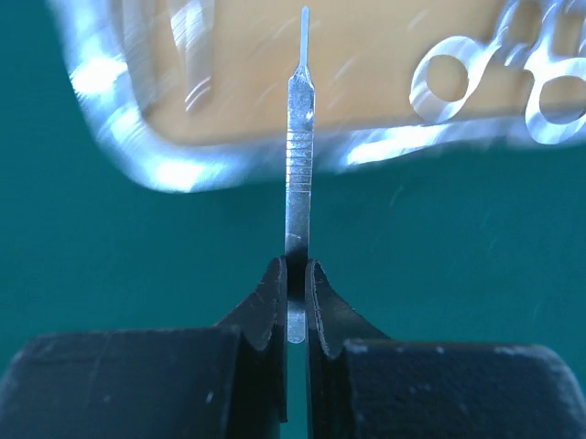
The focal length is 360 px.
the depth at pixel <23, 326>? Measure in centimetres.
It's roughly 23.7 centimetres from the lens.

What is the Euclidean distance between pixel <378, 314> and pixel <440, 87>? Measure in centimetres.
Around 13.4 centimetres.

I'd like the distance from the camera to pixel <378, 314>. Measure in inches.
Its depth is about 8.8 inches.

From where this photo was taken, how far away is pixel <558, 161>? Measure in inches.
Approximately 7.3 inches.

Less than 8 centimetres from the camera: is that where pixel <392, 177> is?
no

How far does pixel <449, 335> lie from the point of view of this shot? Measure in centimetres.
It's roughly 3.4 centimetres from the lens.

